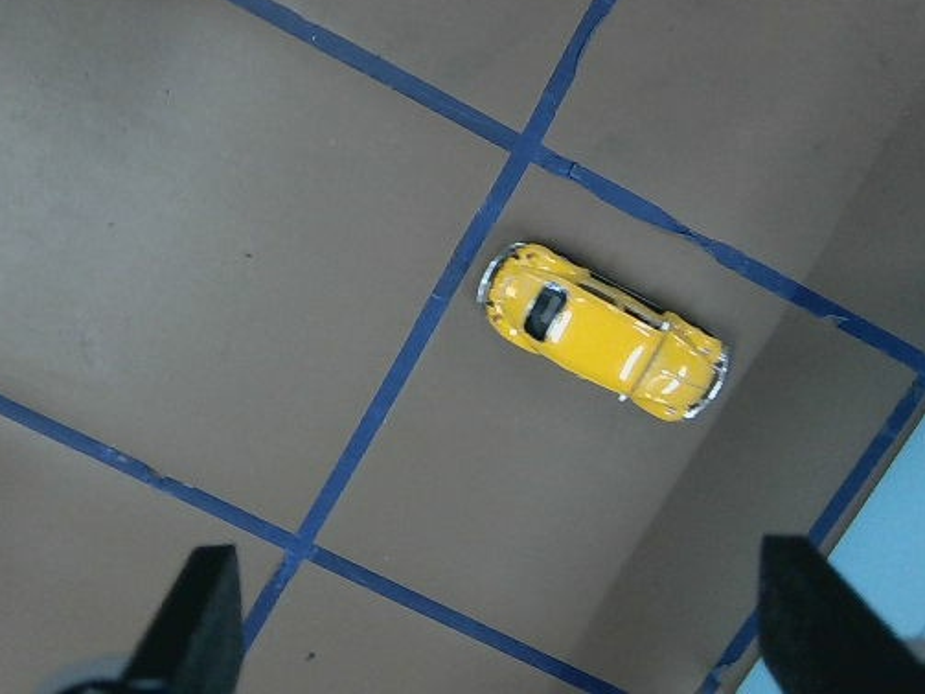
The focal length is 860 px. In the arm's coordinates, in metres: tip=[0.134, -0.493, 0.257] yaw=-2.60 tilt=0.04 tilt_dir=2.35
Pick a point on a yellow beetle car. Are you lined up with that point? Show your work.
Yellow beetle car: at (556, 308)
Going straight down, the gripper lands at: (450, 286)
Offset right in the image: about 0.050 m
Offset up in the image: about -0.009 m
Image right, in the arm's axes = (cos(yaw), sin(yaw)) = (cos(-2.60), sin(-2.60)) = (-0.857, -0.516)
Image up, in the arm's axes = (-sin(yaw), cos(yaw)) = (0.516, -0.857)
Move = offset right * image right + offset up * image up = 0.050 * (-0.857, -0.516) + (-0.009) * (0.516, -0.857) = (-0.047, -0.018) m
Target = tip + move = (0.134, -0.493) + (-0.047, -0.018) = (0.087, -0.511) m
Length of the move = sqrt((-0.047)^2 + (-0.018)^2) = 0.050 m
Lined up (within 0.02 m)? 0.050 >= 0.02, so no
